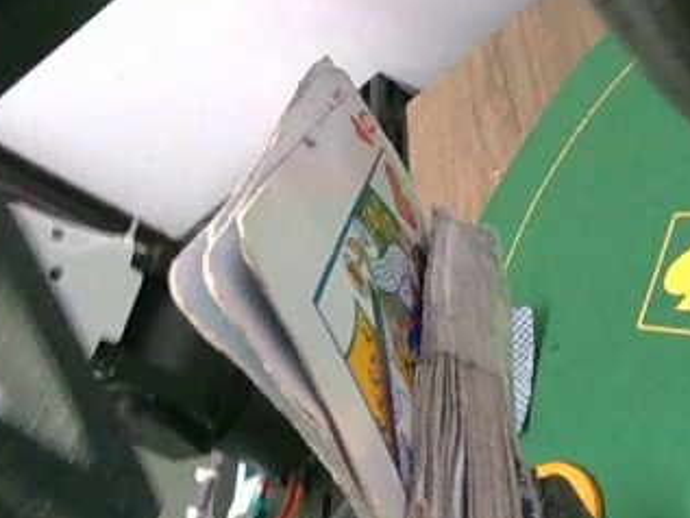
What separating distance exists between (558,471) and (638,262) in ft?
0.324

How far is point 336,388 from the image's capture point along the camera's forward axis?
79mm

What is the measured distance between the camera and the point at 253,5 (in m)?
0.648

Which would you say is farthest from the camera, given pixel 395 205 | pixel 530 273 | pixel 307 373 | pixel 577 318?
pixel 530 273

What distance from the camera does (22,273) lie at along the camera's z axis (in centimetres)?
13.6

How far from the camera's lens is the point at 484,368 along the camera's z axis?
0.098 meters

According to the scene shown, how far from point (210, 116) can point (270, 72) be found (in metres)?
0.073

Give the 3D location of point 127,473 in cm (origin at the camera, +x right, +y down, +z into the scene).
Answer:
(-3.0, 3.0, 12.3)

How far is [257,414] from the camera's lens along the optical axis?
1.462ft

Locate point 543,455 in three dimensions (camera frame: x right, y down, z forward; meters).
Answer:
(0.086, 0.085, 0.362)

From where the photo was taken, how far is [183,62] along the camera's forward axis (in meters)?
0.691

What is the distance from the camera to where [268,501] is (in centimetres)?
48.5

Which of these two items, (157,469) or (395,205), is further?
(157,469)

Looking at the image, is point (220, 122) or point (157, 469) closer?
point (157, 469)

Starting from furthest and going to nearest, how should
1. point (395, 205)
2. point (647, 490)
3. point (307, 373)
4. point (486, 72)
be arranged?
1. point (486, 72)
2. point (647, 490)
3. point (395, 205)
4. point (307, 373)

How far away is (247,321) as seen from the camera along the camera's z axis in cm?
7.4

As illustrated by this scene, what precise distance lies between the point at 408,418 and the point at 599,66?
1.345 feet

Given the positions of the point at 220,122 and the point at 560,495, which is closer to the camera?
the point at 560,495

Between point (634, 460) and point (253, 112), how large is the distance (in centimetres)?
48.9

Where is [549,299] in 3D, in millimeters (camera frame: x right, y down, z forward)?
(99, 19, 402)

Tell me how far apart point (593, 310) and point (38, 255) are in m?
0.286

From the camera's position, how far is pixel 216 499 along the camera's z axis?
544mm

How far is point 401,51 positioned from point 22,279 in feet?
1.872
